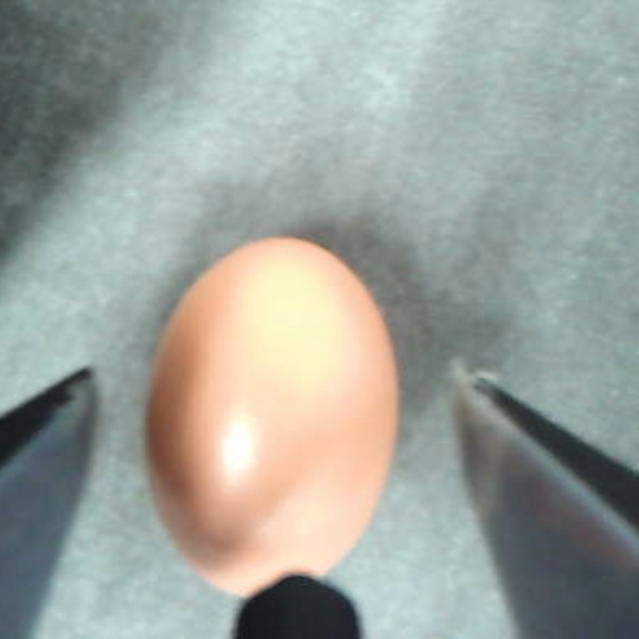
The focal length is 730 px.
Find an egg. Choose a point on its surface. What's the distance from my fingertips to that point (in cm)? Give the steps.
Where the fingertips would meet: at (287, 387), depth ≈ 13.4 cm
Egg: at (273, 398), depth ≈ 11.0 cm
Ahead = object depth − fingertip depth = 11.0 − 13.4 = -2.4 cm
Right of the fingertips ≈ -0.2 cm
Down from the fingertips ≈ -0.3 cm
Straight-line distance = √(ahead² + right² + down²) = √((-2.4)² + (-0.2)² + (-0.3)²) = 2.4 cm
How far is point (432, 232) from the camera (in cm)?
14.9
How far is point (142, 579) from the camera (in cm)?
14.2
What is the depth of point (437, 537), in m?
0.142
